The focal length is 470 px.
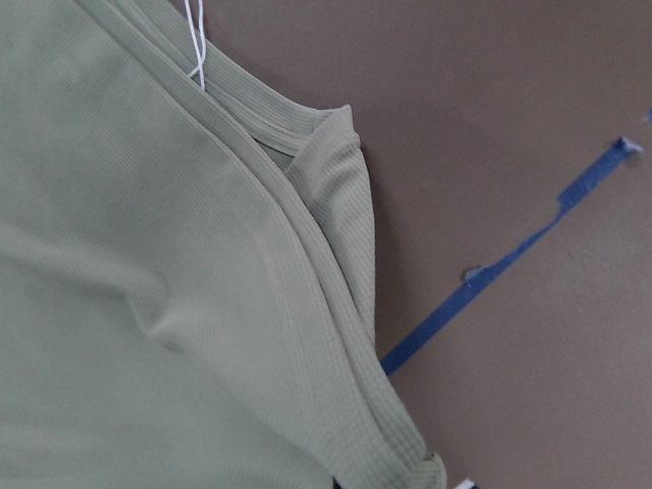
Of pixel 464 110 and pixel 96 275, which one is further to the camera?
pixel 96 275

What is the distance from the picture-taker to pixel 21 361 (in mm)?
294

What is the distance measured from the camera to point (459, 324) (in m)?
0.27

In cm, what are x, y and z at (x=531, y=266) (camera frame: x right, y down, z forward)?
(11.2, 1.2, 25.8)

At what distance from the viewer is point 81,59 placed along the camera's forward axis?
0.888 feet

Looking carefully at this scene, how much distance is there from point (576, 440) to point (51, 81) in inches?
14.34

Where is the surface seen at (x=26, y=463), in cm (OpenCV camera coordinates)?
(-18.4, 13.5, 29.1)

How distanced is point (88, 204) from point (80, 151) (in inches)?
1.22

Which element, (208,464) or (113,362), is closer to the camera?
(208,464)

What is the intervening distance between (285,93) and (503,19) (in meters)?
0.12

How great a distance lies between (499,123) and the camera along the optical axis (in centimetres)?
25.1

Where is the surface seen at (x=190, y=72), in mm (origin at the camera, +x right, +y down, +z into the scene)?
(-76, -96, 265)

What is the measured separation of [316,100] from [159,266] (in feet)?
0.42

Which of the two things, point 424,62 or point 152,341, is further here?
point 152,341

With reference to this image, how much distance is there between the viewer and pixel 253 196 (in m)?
0.25

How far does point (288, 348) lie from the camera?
0.701 feet

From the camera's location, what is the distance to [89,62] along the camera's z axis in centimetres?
27.0

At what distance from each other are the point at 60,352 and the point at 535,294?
281 millimetres

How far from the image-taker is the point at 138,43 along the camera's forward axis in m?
0.27

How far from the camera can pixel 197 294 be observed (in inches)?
10.18

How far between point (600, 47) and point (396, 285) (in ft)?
0.53
